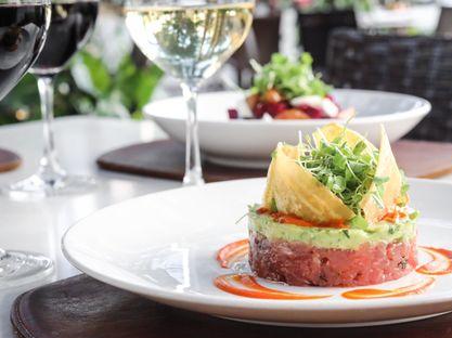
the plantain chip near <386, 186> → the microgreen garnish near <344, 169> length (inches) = 0.9
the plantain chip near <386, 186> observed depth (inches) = 29.1
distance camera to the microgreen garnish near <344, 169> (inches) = 29.2
